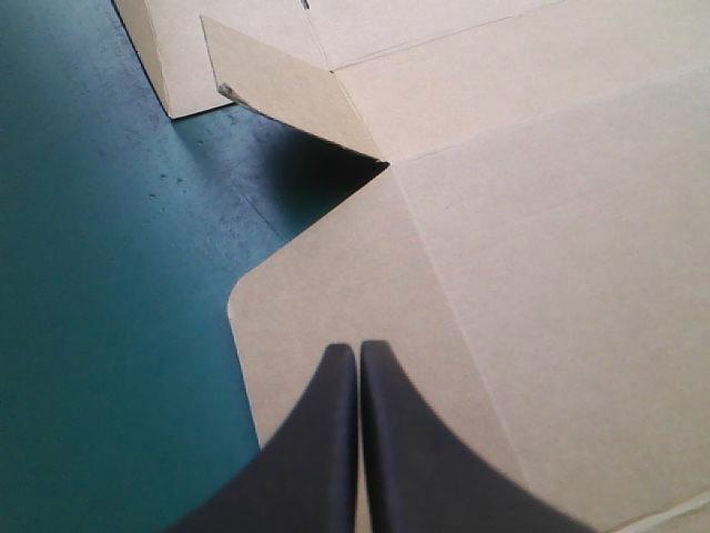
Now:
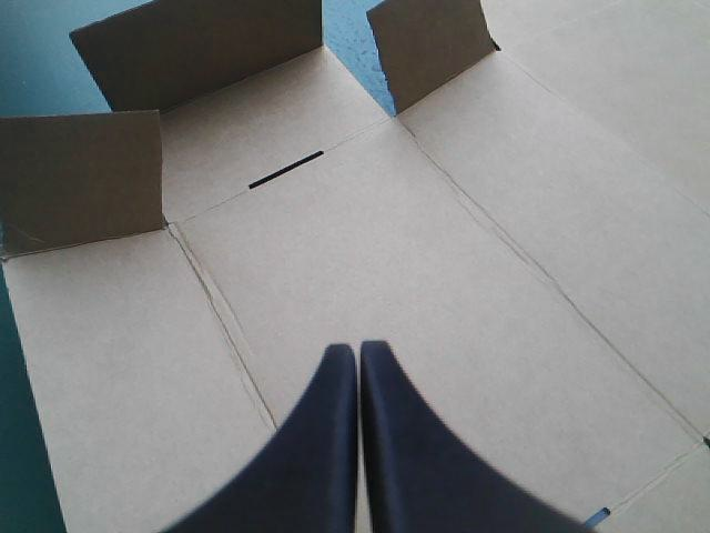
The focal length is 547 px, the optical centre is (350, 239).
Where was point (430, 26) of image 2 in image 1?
out of view
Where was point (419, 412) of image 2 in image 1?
on the gripper
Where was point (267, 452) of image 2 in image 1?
on the gripper
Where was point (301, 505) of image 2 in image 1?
on the gripper
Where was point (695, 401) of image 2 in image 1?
out of view
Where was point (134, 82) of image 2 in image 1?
out of view
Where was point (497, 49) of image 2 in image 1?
out of view
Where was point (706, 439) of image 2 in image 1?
out of view
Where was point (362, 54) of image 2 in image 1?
out of view
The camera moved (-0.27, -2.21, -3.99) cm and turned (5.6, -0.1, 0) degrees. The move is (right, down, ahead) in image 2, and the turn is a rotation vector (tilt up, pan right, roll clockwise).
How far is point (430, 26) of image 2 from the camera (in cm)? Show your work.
Match in image 1: out of view, so can't triangulate
Depth ≈ 41.3 cm
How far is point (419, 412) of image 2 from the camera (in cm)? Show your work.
Match in image 1: it moves with the camera, so can't triangulate
Depth ≈ 8.6 cm
